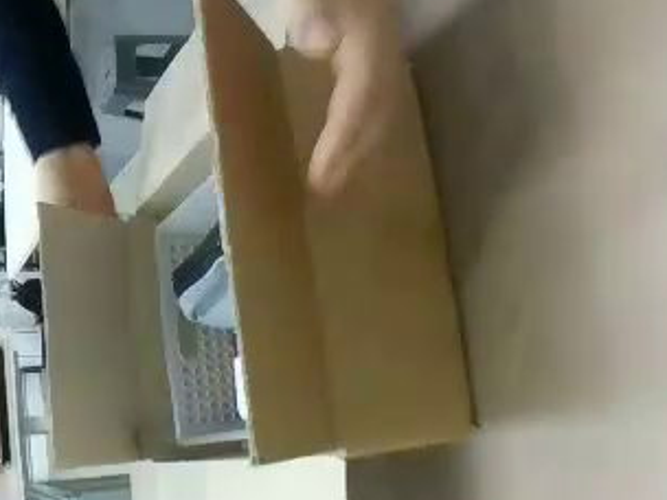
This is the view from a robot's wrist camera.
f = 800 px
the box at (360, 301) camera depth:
42.8 centimeters
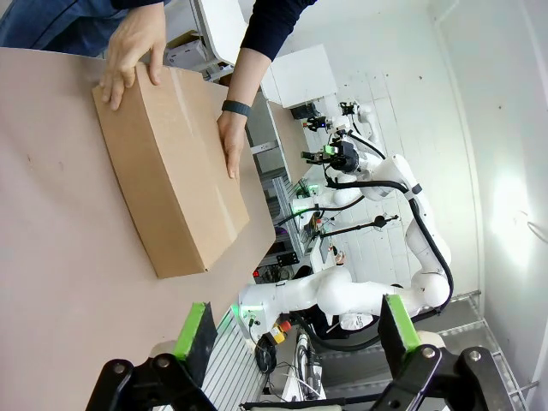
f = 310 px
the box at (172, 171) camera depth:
45.1 centimeters
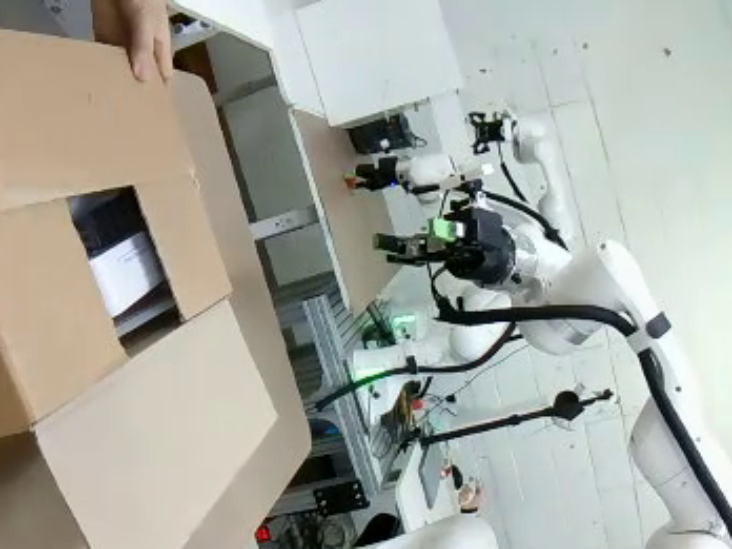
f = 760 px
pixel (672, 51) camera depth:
329.0 centimeters
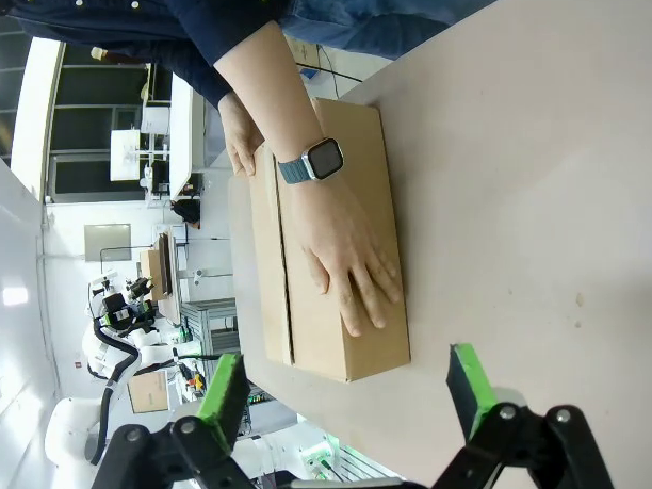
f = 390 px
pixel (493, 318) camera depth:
35.4 centimeters
